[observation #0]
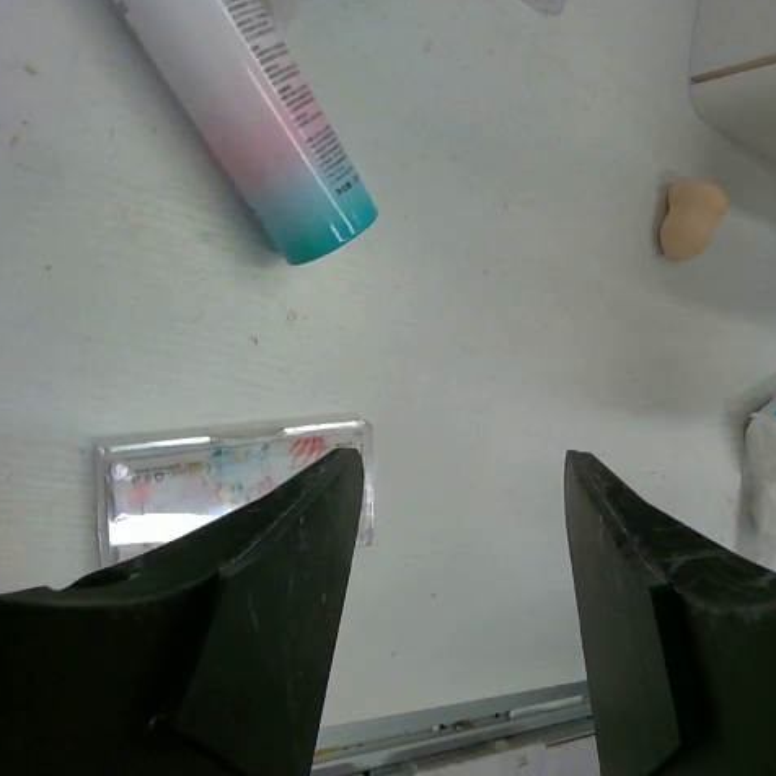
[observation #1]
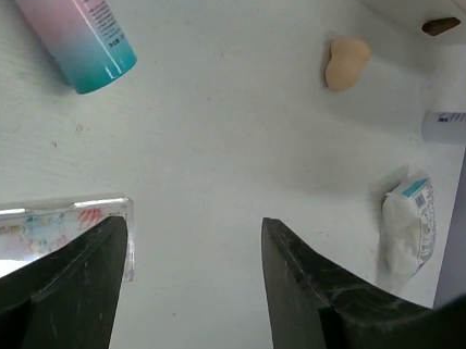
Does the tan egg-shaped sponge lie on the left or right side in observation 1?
right
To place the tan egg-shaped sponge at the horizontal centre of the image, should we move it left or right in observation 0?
left
